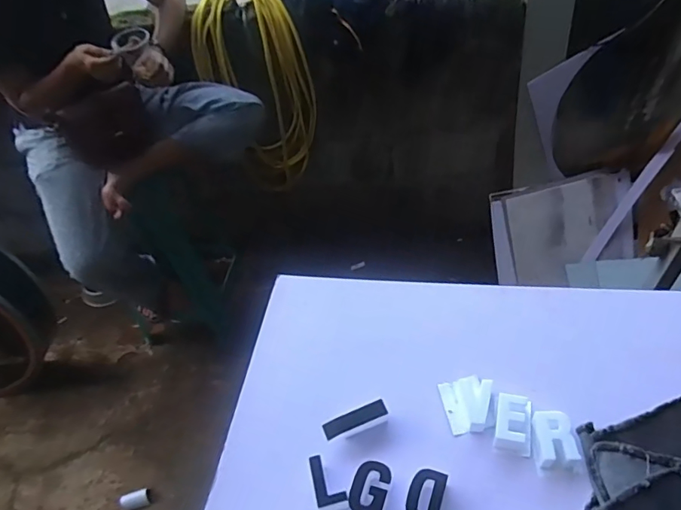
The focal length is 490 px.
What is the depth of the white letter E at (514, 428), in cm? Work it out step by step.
Edge pixels: (516, 394), (511, 452)
True span ≈ 9.7 cm
Apparent span = √((516 - 511)² + (452 - 394)²) = 58 px
Depth = focal length × true span / apparent span = 490 × 9.7 / 58 = 81.9 cm
